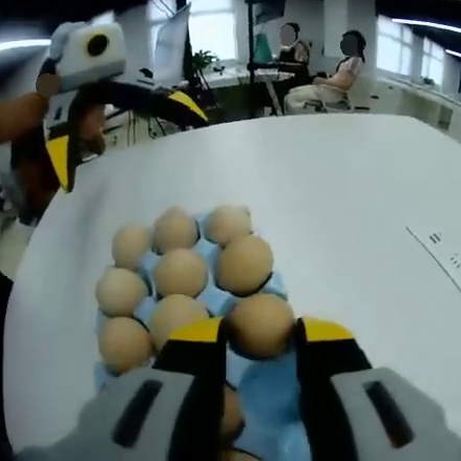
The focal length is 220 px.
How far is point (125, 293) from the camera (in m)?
0.124
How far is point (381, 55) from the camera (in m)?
3.095
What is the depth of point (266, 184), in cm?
30.2
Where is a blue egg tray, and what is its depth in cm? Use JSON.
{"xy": [267, 395], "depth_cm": 9.0}
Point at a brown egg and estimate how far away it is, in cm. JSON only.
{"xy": [244, 267], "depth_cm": 14.2}
